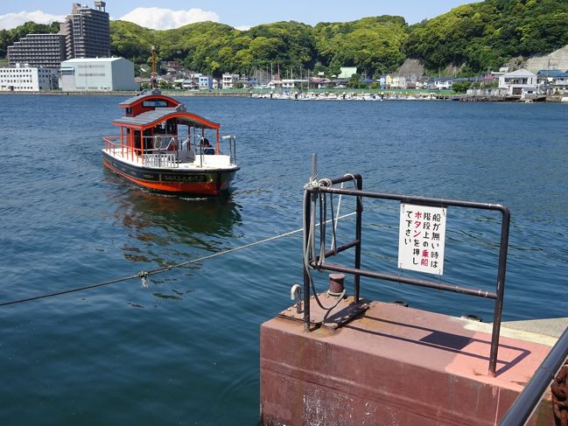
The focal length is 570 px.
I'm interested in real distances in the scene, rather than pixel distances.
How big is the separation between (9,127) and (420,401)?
6687 centimetres

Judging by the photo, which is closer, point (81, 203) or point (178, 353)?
point (178, 353)

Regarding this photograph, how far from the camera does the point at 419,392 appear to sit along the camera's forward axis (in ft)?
18.9

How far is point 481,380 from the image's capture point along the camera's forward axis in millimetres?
5456

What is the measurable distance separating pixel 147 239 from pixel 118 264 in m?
2.80

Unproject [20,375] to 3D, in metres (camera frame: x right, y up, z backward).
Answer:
(-4.43, -2.74, -9.65)

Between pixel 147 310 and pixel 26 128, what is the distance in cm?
5718

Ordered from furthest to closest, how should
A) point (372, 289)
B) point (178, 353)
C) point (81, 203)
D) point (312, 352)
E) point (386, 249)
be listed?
1. point (81, 203)
2. point (386, 249)
3. point (372, 289)
4. point (178, 353)
5. point (312, 352)

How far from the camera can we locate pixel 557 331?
8.47m

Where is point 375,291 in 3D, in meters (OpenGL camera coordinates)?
(2.21, -1.89, -13.77)

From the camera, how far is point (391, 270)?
622 inches

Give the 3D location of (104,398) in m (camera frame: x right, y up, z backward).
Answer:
(-2.78, -2.88, -8.91)

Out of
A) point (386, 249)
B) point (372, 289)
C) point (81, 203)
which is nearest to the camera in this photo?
point (372, 289)

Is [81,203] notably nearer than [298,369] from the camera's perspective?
No

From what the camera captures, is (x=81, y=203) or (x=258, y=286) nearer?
(x=258, y=286)

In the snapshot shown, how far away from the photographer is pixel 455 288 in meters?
5.65

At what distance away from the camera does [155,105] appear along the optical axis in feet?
103

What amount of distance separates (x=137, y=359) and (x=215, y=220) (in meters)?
11.4

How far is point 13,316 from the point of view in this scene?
39.8 feet

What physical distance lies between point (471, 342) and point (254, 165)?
1224 inches

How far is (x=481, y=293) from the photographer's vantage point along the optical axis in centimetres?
546

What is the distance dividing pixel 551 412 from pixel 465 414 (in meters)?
0.84

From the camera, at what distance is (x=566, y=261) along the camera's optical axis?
16.5m
